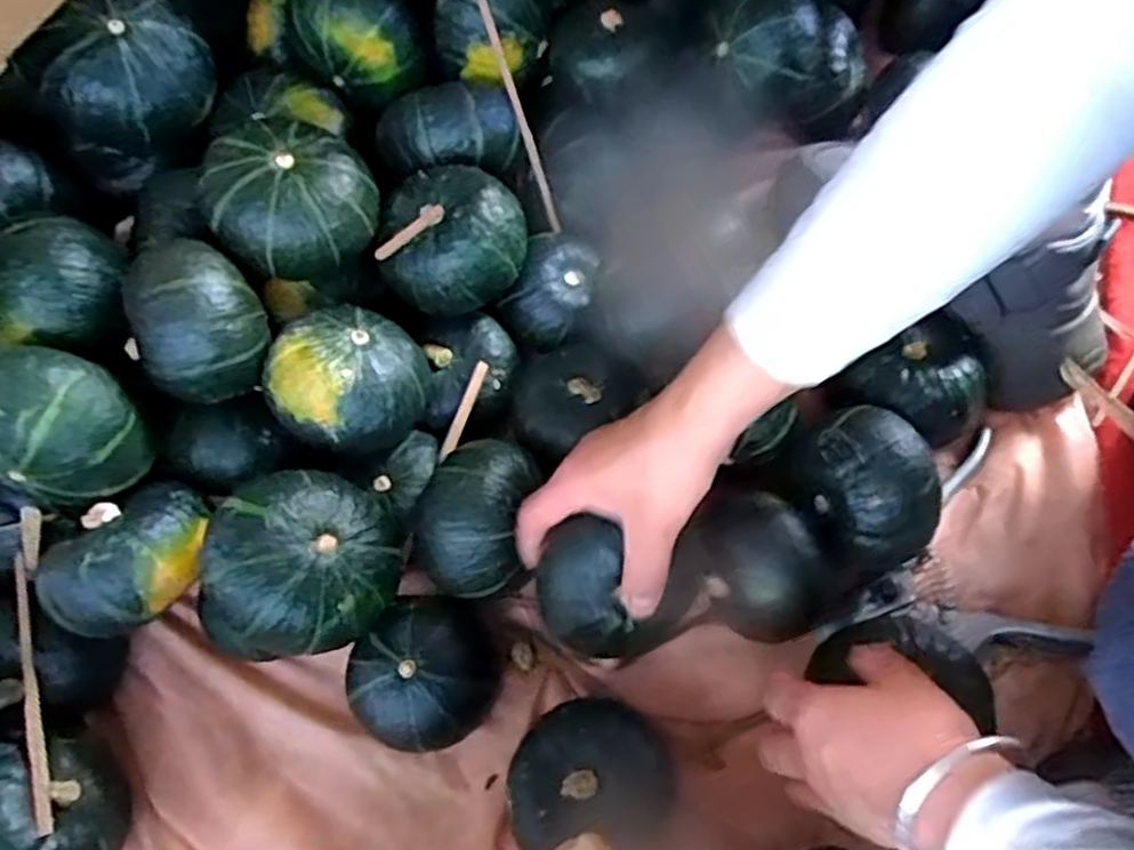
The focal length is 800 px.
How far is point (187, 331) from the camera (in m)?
0.427
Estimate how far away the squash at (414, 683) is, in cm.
47.1
